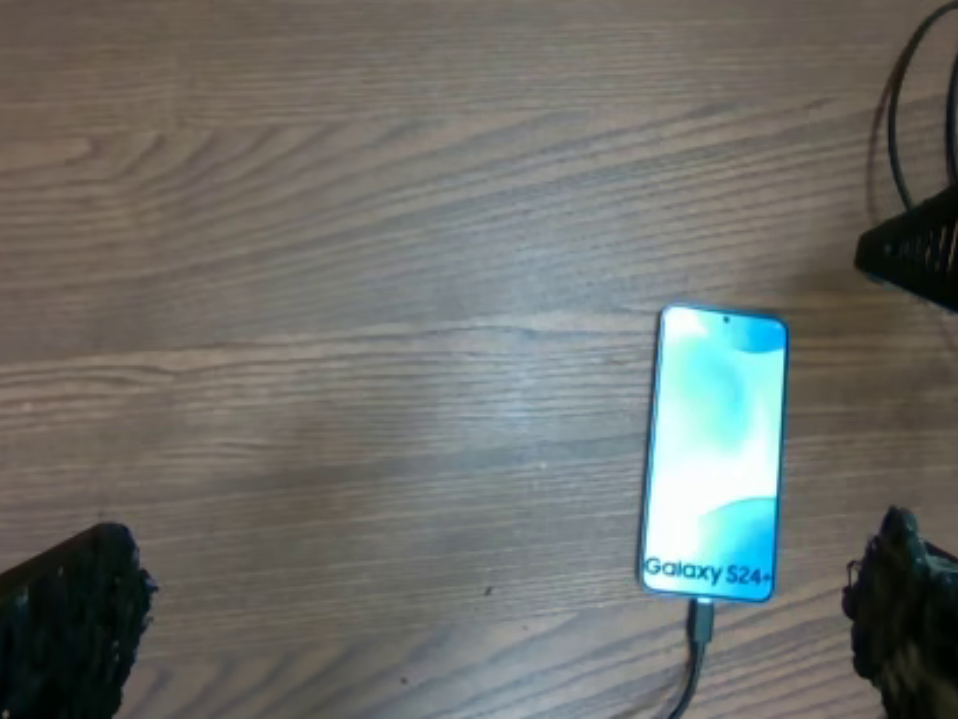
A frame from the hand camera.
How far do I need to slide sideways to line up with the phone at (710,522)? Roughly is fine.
That's 108 mm right.
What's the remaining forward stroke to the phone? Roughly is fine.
The phone: 247 mm.
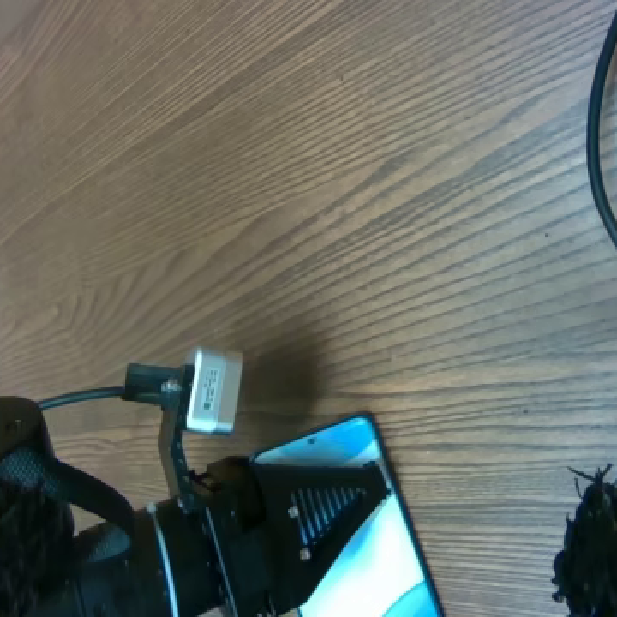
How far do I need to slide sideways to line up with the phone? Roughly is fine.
That's 36 mm right.
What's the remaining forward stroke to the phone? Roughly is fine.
The phone: 152 mm.
